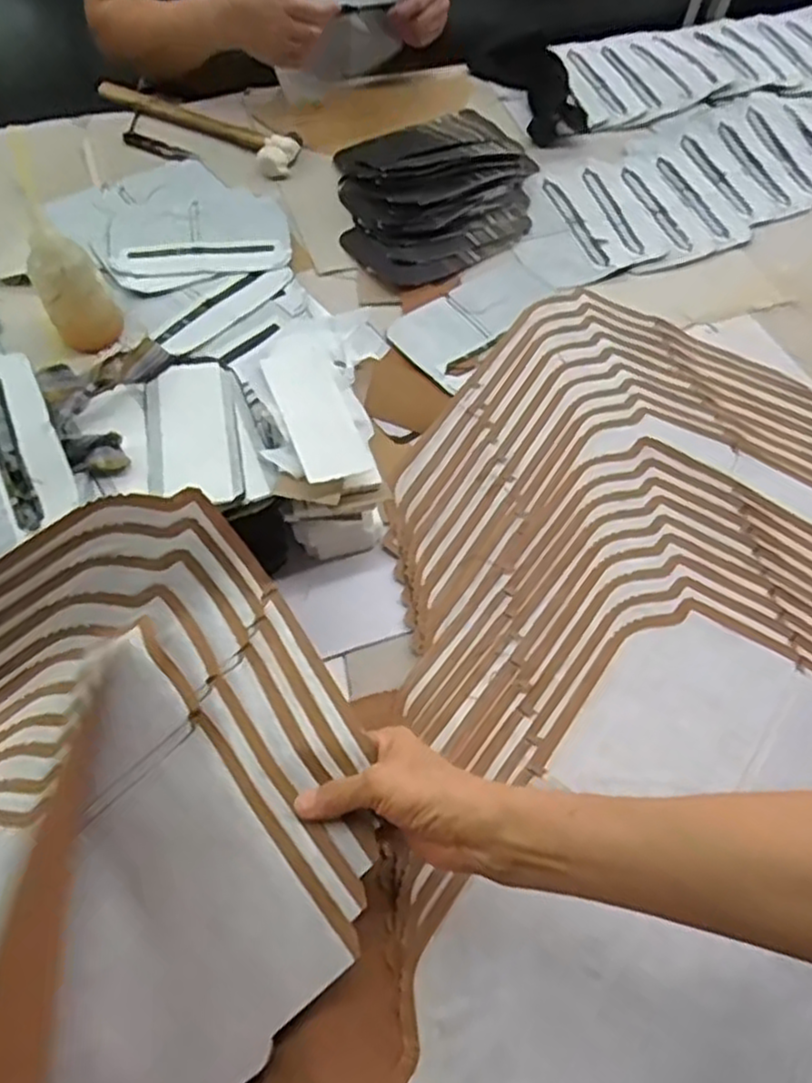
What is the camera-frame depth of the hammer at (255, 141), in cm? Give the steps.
Edges: (98, 93), (301, 150)
Actual size parallel to the image plane ≈ 27.1 cm
Apparent size = √((301 - 98)² + (150 - 93)²) = 211 px
Focal length ≈ 730 px
Distance = focal length × actual size / apparent size = 730 × 27.1 / 211 = 93.8 cm
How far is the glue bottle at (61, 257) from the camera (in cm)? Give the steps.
Edges: (8, 141), (120, 337)
Actual size parallel to the image plane ≈ 21.1 cm
Apparent size = √((120 - 8)² + (337 - 141)²) = 226 px
Distance = focal length × actual size / apparent size = 730 × 21.1 / 226 = 68.2 cm
